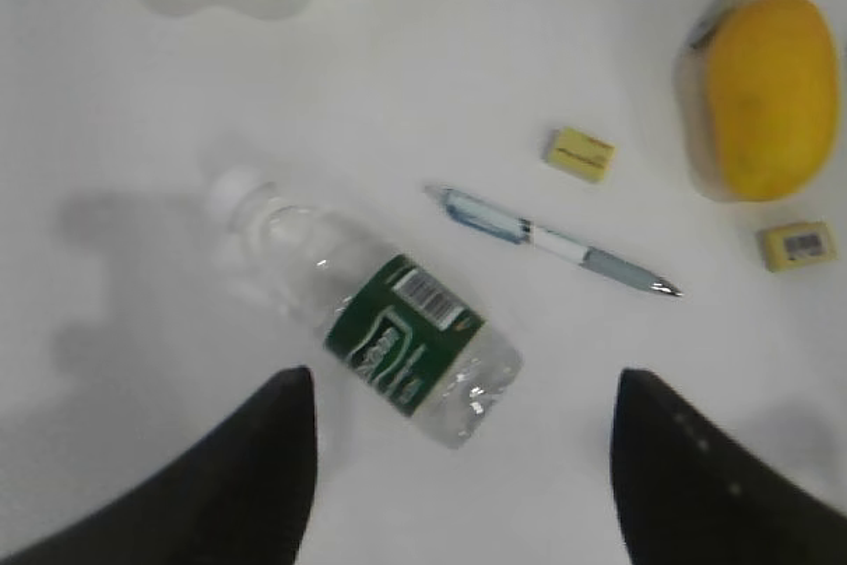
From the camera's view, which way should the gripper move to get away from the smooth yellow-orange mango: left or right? left
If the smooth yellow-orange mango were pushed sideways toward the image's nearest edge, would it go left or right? right
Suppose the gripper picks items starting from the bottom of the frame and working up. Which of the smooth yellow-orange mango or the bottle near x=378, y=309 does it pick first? the bottle
